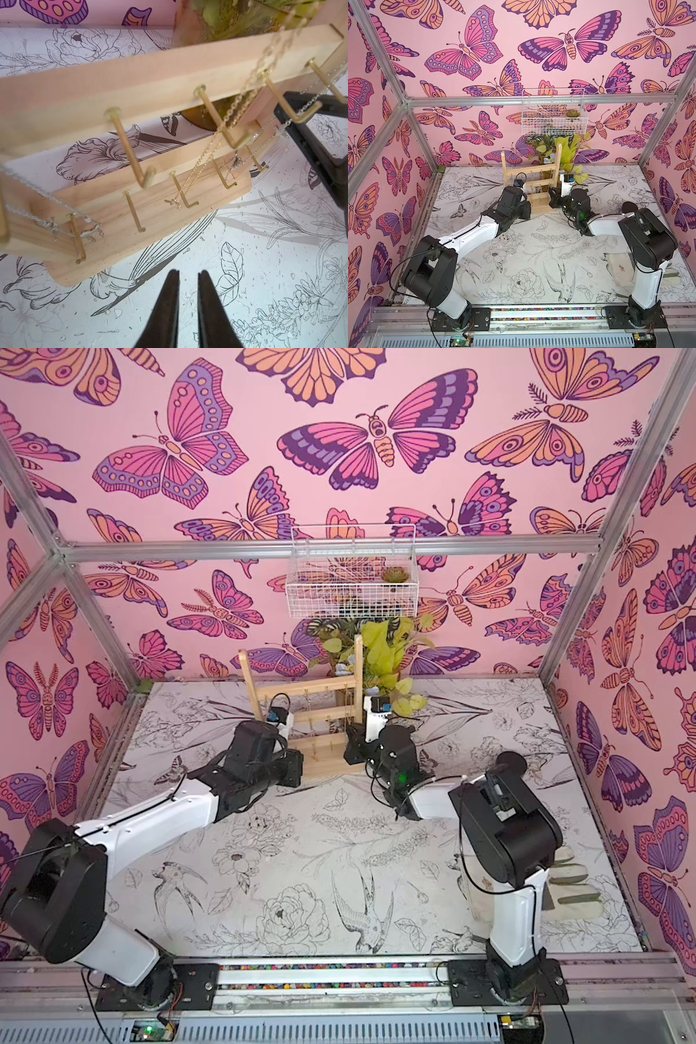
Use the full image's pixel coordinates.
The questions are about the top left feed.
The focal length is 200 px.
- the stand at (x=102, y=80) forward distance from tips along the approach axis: 1.2 centimetres.
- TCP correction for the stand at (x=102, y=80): Left: 3.1 centimetres, up: 8.3 centimetres.
